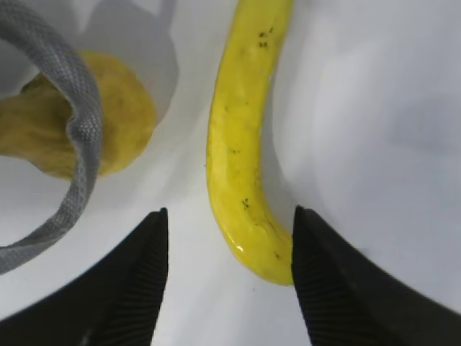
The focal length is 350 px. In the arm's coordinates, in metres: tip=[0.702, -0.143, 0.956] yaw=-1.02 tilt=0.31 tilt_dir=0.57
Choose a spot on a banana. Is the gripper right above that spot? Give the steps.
Banana: at (245, 152)
Going straight down, the gripper lands at: (226, 181)
Gap right in the picture ≈ 0.012 m
Gap up in the picture ≈ 0.017 m
Picture right, in the arm's axes = (cos(yaw), sin(yaw)) = (cos(-1.02), sin(-1.02)) = (0.523, -0.852)
Picture up, in the arm's axes = (-sin(yaw), cos(yaw)) = (0.852, 0.523)
Move = gap right × picture right + gap up × picture up = 0.012 × (0.523, -0.852) + 0.017 × (0.852, 0.523) = (0.021, -0.001) m
Goal = tip + move = (0.702, -0.143) + (0.021, -0.001) = (0.723, -0.144) m
Length of the move = √(0.021² + (-0.001)²) = 0.021 m
Lined up (within 0.02 m)? 0.021 ≥ 0.02, so no
